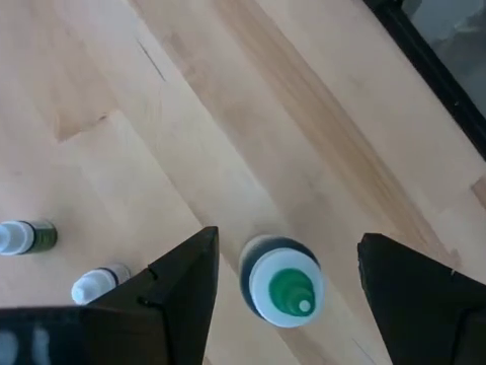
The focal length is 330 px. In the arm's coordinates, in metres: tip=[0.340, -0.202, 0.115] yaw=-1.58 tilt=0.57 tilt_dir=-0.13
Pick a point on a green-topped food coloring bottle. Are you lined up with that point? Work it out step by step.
Green-topped food coloring bottle: pixel (281, 289)
Spot straight below the gripper: (288, 244)
Error right in the image ≈ -0.004 m
Error up in the image ≈ -0.016 m
Image right, in the arm's axes = (cos(yaw), sin(yaw)) = (cos(-1.58), sin(-1.58)) = (-0.009, -1.000)
Image up, in the arm's axes = (-sin(yaw), cos(yaw)) = (1.000, -0.009)
Move = error right · image right + error up · image up = -0.004 · (-0.009, -1.000) + (-0.016) · (1.000, -0.009) = (-0.016, 0.004) m
Target = tip + move = (0.340, -0.202) + (-0.016, 0.004) = (0.324, -0.198) m
Length of the move = √((-0.016)² + 0.004²) = 0.016 m
Lined up (within 0.02 m)? 0.016 < 0.02, so yes
